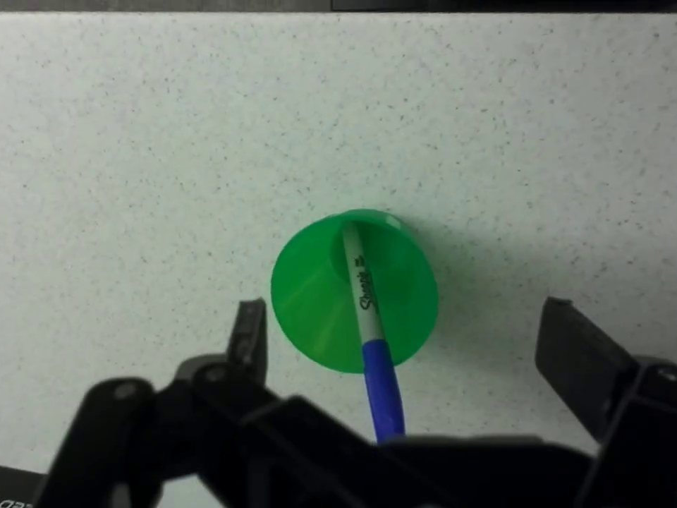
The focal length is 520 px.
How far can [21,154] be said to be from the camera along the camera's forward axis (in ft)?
1.127

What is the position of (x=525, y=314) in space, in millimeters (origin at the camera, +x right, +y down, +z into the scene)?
(108, 35, 310)

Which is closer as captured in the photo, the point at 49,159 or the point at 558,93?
the point at 558,93

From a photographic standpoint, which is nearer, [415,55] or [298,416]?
[298,416]

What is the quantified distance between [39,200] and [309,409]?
1.094 feet

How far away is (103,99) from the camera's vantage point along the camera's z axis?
1.053 ft

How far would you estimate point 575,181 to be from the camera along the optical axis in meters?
0.285

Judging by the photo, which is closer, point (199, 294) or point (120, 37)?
point (120, 37)

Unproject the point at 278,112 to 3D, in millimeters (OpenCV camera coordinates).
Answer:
(-35, -83, 303)

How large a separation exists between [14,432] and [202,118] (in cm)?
32.1

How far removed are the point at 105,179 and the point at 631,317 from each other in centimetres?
33.1

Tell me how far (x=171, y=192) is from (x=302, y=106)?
0.104 meters

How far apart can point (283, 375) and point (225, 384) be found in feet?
0.817

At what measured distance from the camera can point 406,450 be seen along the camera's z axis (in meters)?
0.094

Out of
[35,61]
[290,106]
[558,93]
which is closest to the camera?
[558,93]

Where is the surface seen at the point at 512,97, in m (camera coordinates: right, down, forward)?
(0.091, -0.082, 0.280)

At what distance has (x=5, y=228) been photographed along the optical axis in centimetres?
36.3

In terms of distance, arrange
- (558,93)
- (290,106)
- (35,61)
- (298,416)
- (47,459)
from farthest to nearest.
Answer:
(47,459)
(35,61)
(290,106)
(558,93)
(298,416)

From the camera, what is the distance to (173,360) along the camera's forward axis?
368 millimetres

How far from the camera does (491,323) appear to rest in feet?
1.035

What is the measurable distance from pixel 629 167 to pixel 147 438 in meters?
0.272

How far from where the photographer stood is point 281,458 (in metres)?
0.087

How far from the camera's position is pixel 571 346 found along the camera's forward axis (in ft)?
0.481
